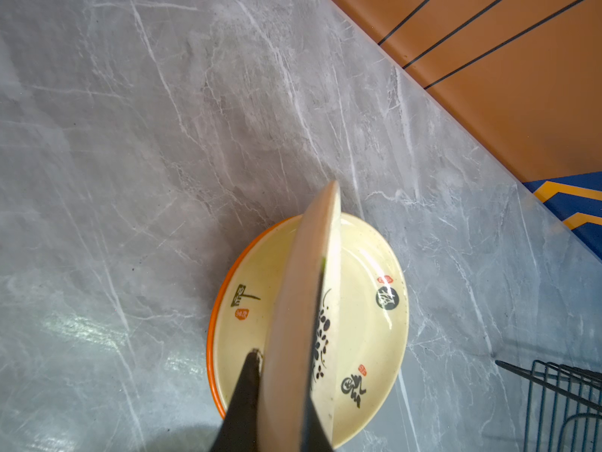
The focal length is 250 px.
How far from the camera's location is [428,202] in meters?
0.274

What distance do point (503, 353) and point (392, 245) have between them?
204 millimetres

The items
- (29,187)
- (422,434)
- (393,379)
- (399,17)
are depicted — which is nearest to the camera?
(29,187)

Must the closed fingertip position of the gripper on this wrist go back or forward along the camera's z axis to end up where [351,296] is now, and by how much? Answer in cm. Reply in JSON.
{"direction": "forward", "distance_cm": 10.7}

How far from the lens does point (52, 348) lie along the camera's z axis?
132 millimetres

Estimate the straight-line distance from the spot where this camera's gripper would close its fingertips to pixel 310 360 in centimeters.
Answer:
3.9

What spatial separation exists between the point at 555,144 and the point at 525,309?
0.599 feet

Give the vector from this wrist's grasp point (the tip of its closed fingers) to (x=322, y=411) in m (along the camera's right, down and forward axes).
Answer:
(0.020, 0.018, 0.007)

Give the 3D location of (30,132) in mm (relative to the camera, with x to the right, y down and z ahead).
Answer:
(-157, -51, 127)

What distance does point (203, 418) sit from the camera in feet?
0.563

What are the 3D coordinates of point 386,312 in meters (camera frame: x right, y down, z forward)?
(0.066, 0.064, 0.211)

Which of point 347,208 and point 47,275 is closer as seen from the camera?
point 47,275

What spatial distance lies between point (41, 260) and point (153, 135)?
9.6 centimetres

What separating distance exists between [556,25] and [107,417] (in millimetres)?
411

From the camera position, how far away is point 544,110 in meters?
0.284

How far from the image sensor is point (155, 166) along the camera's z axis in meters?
0.158

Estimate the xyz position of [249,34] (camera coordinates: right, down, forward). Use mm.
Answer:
(-41, -137, 188)

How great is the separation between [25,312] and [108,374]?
0.058m

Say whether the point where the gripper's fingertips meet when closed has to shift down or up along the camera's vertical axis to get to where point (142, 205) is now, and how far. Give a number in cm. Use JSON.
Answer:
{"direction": "up", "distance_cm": 6.2}

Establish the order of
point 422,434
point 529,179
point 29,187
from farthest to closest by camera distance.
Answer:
point 529,179
point 422,434
point 29,187

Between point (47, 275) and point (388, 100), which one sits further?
point (388, 100)

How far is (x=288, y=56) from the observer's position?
203 mm

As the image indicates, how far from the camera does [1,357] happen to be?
0.122 meters

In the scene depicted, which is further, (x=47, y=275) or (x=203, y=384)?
(x=203, y=384)

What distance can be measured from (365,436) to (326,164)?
0.227 meters

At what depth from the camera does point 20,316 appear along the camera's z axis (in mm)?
125

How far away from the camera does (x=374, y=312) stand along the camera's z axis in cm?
21.0
